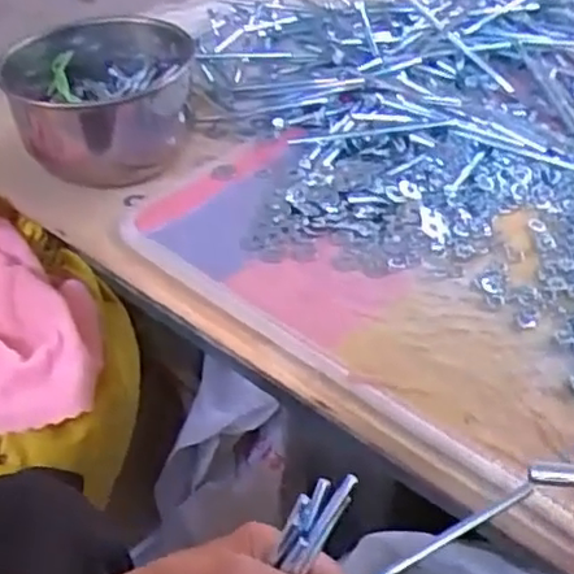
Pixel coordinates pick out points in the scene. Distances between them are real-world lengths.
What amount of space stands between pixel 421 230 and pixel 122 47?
1.117 ft

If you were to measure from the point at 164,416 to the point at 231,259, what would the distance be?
0.743 ft

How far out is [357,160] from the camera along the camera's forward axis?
68.2cm

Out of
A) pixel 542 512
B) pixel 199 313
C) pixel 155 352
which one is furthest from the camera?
pixel 155 352

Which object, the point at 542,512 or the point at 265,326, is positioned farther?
the point at 265,326

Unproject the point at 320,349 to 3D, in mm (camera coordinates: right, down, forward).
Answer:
(22, 42, 528)

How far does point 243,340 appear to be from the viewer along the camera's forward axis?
549mm

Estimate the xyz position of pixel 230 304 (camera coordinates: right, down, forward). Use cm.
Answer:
(-4.0, 1.3, 56.5)

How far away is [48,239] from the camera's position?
2.297ft

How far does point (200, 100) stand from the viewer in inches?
30.95

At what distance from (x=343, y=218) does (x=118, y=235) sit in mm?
175

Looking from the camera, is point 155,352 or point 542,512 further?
point 155,352

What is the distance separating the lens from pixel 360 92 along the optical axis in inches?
28.32

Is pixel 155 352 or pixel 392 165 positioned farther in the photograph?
pixel 155 352

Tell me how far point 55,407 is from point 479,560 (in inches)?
12.68

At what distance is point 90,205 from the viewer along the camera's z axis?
2.185 feet

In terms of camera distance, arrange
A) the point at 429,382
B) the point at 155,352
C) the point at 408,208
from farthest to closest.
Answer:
the point at 155,352
the point at 408,208
the point at 429,382

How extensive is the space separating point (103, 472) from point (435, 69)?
1.539 feet

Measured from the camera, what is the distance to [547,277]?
1.894 feet

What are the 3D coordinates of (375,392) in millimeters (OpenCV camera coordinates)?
(56, 67, 501)

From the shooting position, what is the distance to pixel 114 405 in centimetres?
65.4

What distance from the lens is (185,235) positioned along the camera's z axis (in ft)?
2.039

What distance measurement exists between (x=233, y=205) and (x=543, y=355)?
0.888ft
